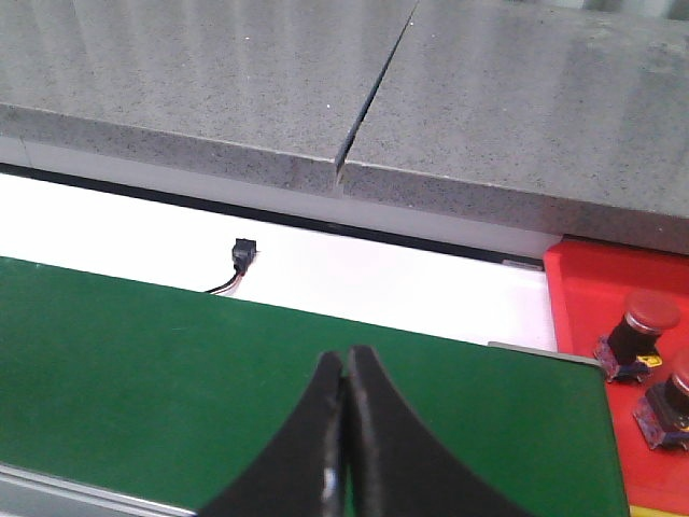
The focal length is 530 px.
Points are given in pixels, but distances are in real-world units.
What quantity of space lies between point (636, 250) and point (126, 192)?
52.8 cm

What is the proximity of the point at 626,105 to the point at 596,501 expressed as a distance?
492 mm

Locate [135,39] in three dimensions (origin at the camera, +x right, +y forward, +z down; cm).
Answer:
(-26.9, 69.8, -27.0)

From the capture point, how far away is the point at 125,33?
0.710 m

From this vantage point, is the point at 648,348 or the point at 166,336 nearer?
the point at 166,336

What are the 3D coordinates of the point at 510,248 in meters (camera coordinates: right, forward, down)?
(0.170, 0.533, 0.002)

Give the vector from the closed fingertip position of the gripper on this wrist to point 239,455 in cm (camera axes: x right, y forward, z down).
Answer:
(-6.0, 18.4, 8.5)

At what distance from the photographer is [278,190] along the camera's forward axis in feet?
1.797

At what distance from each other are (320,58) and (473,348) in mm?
462

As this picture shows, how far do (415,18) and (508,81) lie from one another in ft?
0.805

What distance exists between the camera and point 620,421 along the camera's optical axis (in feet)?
1.320

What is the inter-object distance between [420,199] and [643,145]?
246 mm

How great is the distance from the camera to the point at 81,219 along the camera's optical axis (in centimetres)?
55.9

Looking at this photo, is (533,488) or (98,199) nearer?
(533,488)

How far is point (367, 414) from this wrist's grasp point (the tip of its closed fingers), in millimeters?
31

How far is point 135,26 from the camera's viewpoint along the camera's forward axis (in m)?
0.737

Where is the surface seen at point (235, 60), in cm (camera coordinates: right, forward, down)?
(-13.2, 66.3, -23.0)

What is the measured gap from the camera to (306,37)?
0.745 meters

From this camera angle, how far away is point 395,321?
47.4cm

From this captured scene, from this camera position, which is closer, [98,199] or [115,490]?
[115,490]

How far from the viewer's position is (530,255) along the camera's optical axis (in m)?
0.534

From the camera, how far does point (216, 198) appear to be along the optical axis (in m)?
0.577

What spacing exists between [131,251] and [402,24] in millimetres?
537

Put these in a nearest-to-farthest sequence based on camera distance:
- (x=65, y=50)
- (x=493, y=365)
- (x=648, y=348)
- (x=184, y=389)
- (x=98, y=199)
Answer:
1. (x=184, y=389)
2. (x=493, y=365)
3. (x=648, y=348)
4. (x=98, y=199)
5. (x=65, y=50)

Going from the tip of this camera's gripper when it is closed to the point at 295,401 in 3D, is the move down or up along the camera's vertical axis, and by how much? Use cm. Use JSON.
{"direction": "down", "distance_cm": 6.3}

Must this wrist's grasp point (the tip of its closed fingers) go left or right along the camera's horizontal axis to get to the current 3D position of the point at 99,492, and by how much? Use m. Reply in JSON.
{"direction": "left", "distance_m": 0.131}

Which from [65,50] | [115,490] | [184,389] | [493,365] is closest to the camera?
[115,490]
